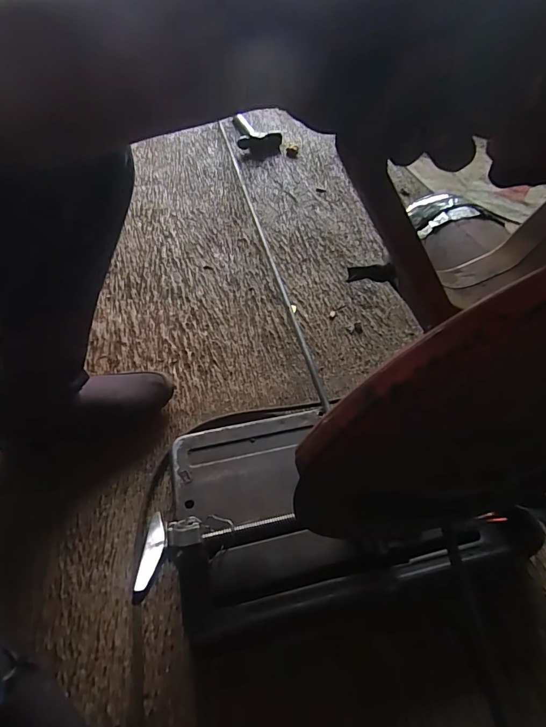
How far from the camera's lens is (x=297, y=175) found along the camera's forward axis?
3.898 feet

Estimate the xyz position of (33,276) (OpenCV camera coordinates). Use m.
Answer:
(-0.248, -0.090, 0.415)

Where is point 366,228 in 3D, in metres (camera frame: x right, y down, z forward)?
(0.246, -0.356, 1.061)

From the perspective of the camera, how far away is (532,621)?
1.650ft

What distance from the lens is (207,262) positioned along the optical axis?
3.068ft

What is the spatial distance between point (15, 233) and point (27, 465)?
0.394 m

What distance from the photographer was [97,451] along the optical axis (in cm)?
65.6

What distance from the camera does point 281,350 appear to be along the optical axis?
782 millimetres

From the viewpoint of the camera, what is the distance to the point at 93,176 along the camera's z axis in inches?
13.17

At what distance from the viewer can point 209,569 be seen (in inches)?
18.48

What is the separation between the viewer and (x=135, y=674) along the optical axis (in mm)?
466

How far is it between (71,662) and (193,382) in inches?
16.48

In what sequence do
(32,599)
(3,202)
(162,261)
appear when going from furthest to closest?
(162,261), (32,599), (3,202)

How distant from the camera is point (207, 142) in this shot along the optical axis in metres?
1.301

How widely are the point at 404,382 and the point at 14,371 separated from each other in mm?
521

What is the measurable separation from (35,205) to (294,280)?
611 millimetres

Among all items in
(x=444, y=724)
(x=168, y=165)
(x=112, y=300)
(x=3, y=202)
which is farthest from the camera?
(x=168, y=165)

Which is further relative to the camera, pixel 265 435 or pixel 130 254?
pixel 130 254

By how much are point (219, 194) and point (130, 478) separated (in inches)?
32.25

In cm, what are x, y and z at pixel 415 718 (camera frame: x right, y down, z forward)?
(15.8, 39.3, 44.3)

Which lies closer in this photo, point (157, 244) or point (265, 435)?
point (265, 435)

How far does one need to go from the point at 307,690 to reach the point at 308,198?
41.81 inches

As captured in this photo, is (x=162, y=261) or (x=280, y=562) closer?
(x=280, y=562)
